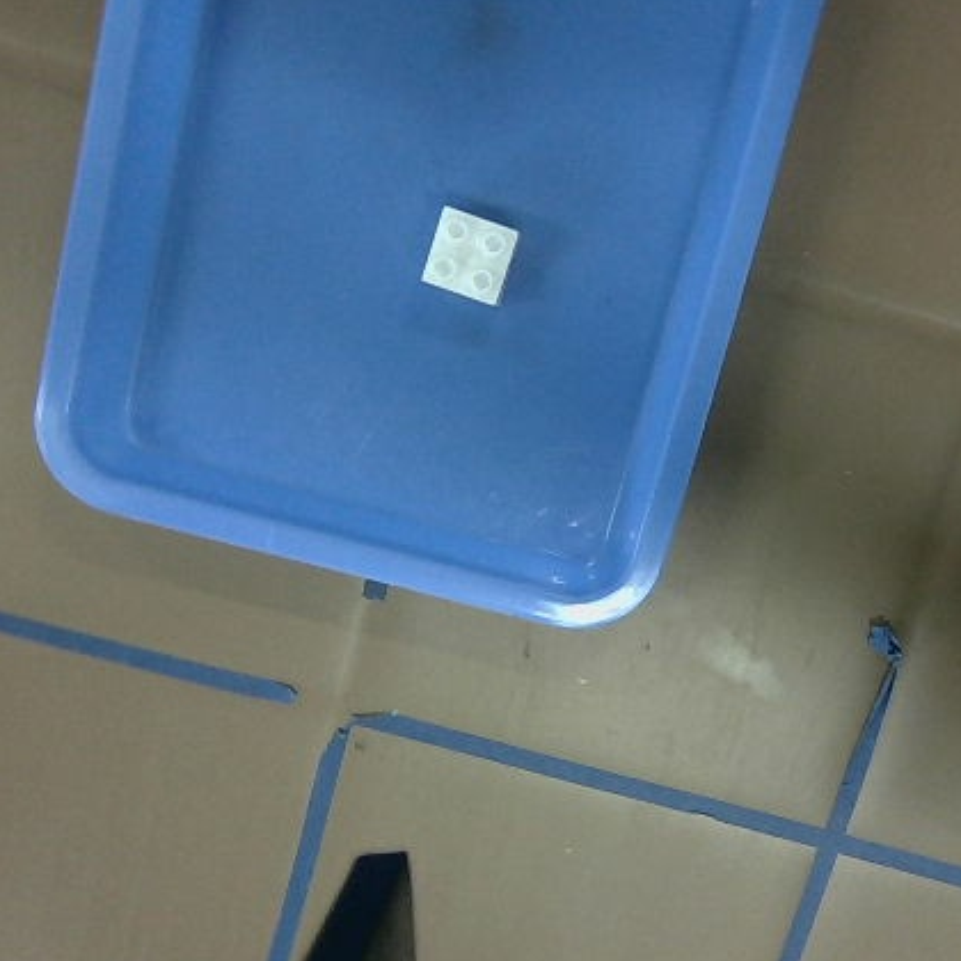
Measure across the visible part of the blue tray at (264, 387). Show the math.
True size ≈ 26.2 cm
Edge pixels: (85, 137), (739, 293)
Size in the image = sqrt((739 - 85)^2 + (293 - 137)^2) = 672 px
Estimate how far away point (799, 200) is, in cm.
45.2
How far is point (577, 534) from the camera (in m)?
0.477
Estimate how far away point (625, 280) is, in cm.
45.7
